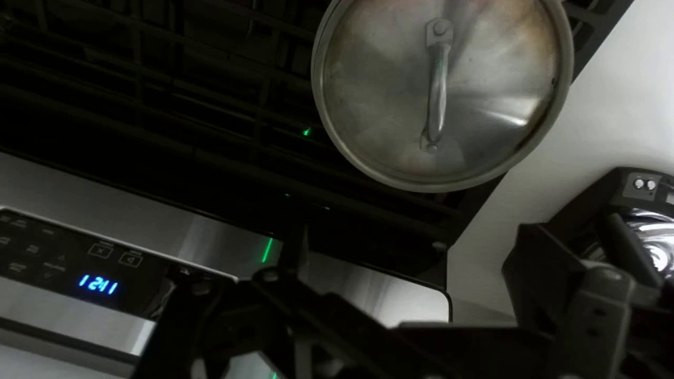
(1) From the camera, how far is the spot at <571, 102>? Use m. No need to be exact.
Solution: Looks like 0.43 m.
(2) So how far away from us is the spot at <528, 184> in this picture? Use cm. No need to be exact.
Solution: The camera is 51 cm from the spot at <528, 184>.
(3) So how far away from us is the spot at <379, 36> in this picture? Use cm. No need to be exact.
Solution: I'd say 31 cm.
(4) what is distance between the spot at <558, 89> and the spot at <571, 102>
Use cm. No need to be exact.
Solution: Straight line: 17 cm.
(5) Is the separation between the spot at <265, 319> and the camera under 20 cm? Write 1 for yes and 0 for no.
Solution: 1
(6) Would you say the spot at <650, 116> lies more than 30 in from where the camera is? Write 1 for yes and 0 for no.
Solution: 0
